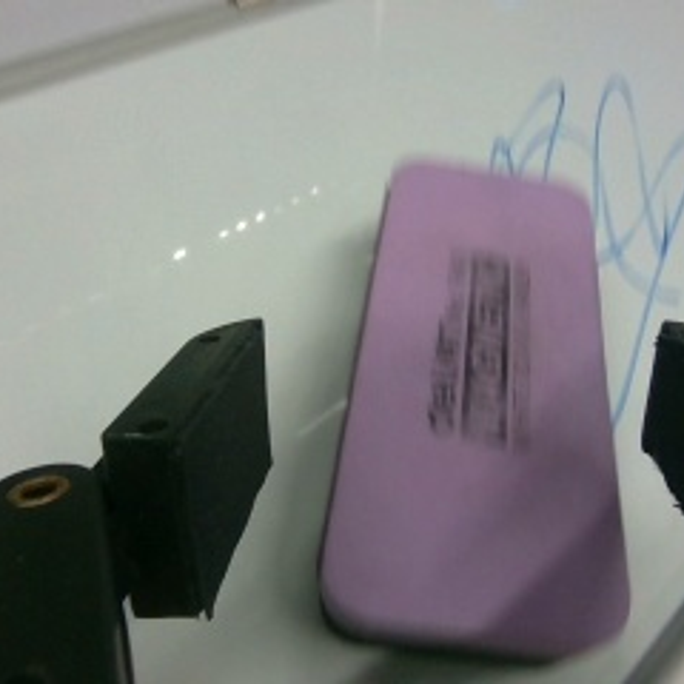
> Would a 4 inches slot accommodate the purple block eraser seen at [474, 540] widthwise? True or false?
true
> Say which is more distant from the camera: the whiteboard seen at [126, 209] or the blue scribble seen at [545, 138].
It would be the blue scribble.
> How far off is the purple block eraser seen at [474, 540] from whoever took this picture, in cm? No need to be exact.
Approximately 11 centimetres.
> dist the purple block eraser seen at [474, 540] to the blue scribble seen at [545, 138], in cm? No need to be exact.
approx 16 centimetres
